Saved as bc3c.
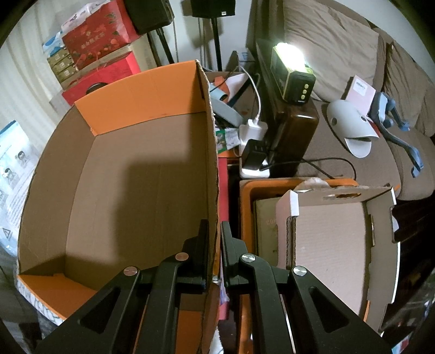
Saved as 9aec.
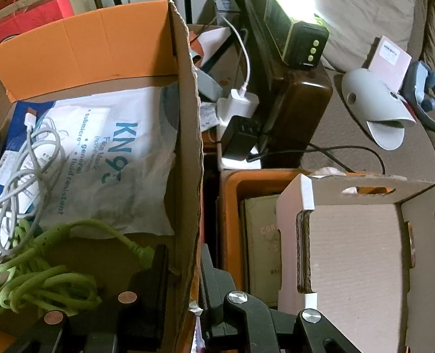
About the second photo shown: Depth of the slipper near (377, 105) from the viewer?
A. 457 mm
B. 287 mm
A. 457 mm
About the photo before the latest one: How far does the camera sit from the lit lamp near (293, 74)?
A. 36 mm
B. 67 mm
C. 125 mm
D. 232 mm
D. 232 mm
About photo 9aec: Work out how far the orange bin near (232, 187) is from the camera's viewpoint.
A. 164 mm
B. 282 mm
B. 282 mm
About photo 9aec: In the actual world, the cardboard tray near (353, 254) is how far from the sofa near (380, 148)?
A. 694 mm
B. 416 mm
B. 416 mm
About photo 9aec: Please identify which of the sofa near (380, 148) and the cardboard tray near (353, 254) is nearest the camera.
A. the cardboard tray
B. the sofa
A. the cardboard tray
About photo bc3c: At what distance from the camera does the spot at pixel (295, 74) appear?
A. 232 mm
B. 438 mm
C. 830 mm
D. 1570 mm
A. 232 mm
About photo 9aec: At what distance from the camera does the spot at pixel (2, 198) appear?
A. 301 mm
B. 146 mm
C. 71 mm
B. 146 mm
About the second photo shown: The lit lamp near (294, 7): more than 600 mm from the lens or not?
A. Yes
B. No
B. No
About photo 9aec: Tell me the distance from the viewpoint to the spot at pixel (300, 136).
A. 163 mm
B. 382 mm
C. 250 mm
B. 382 mm
